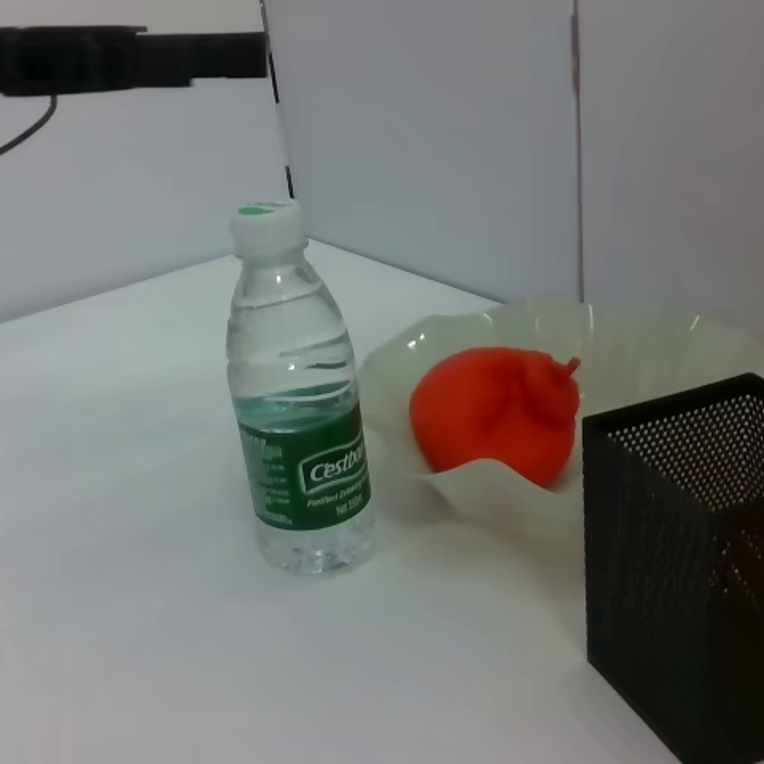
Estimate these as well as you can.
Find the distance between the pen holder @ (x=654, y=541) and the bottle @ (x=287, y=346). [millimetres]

176 mm

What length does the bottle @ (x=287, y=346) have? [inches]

7.1 in

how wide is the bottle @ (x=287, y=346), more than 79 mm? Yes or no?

No

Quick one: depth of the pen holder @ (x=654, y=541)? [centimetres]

32.4 cm

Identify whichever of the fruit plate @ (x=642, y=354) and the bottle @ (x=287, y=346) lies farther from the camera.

The fruit plate

